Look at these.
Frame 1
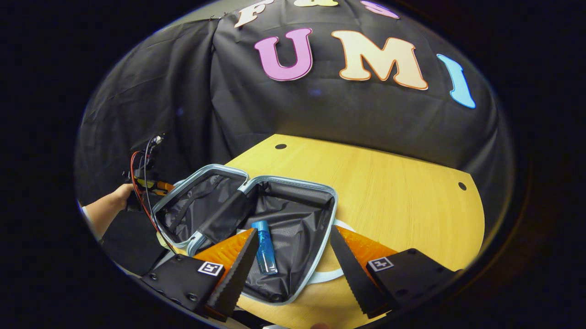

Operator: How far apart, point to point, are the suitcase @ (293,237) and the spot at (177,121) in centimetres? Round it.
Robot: My estimate is 88 centimetres.
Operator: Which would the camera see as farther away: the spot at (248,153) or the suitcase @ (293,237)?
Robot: The spot at (248,153) sits farther back.
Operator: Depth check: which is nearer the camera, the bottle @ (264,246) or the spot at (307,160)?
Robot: The bottle @ (264,246), by the look of it.
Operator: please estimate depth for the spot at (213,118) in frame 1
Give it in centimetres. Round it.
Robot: Depth: 78 centimetres.
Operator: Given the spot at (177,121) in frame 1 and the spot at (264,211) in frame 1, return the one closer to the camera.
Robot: The spot at (264,211) in frame 1, it seems.
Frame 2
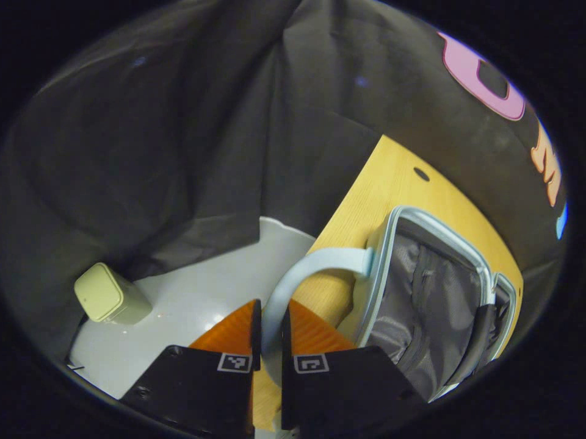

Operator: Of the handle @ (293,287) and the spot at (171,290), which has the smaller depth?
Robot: Going with the handle @ (293,287).
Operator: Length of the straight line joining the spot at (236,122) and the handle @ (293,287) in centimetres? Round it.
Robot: Around 53 centimetres.
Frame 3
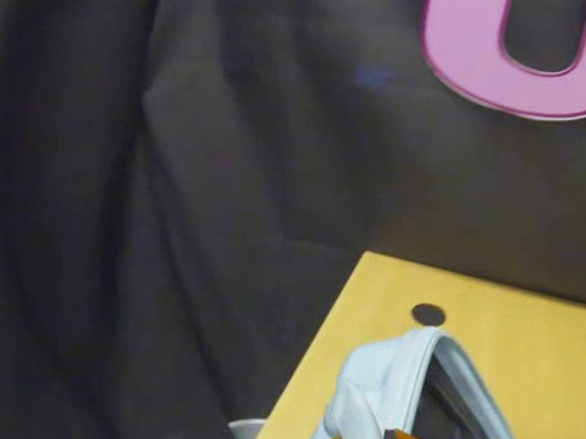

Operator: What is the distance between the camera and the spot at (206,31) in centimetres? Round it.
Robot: The camera is 55 centimetres from the spot at (206,31).
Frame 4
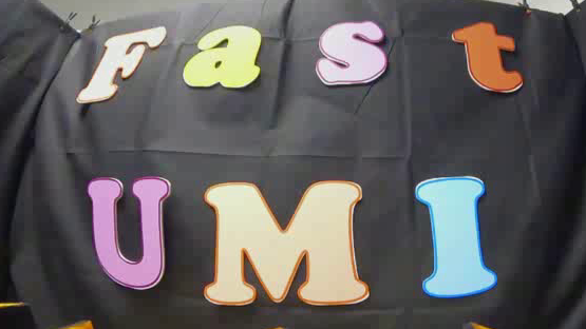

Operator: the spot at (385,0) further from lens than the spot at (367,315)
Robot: yes
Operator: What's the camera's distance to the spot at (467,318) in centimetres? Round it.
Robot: Approximately 61 centimetres.
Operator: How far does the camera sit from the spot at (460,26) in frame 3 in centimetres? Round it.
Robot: The spot at (460,26) in frame 3 sits about 41 centimetres away.
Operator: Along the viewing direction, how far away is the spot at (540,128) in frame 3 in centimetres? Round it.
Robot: It's 44 centimetres away.
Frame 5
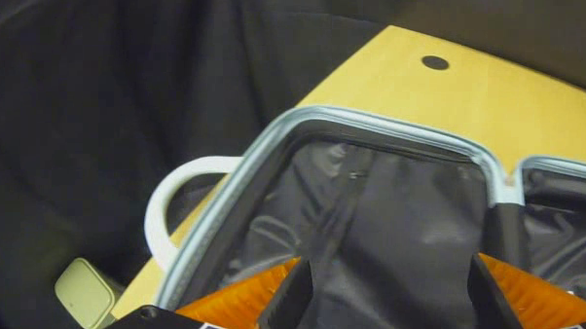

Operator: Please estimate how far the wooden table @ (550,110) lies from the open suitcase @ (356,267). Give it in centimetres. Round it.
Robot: My estimate is 48 centimetres.
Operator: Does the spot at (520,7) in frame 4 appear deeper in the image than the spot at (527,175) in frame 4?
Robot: yes
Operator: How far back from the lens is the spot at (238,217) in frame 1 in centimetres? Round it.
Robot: Around 31 centimetres.
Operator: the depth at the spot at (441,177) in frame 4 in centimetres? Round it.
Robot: 74 centimetres, roughly.
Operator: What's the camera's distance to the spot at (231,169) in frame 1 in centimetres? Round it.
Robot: 46 centimetres or so.
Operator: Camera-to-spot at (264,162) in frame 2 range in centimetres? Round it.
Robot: Looks like 68 centimetres.
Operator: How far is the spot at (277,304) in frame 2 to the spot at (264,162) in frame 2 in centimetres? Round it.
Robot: About 64 centimetres, straight-line.
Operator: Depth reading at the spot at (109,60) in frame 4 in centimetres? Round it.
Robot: Approximately 102 centimetres.
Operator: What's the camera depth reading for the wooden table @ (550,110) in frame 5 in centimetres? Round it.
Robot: It's about 40 centimetres away.
